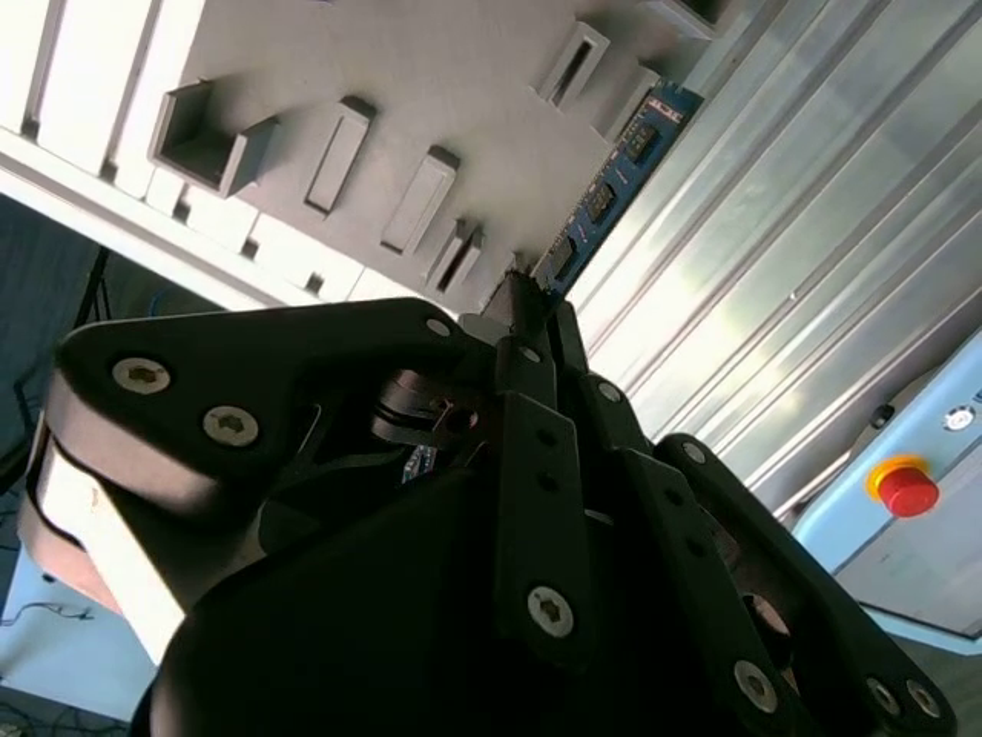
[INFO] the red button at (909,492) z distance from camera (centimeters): 34.5
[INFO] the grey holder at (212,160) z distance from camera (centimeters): 28.9
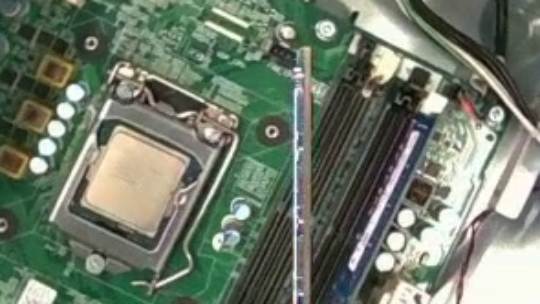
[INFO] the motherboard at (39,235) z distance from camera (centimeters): 26.9
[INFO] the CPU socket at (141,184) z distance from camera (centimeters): 26.4
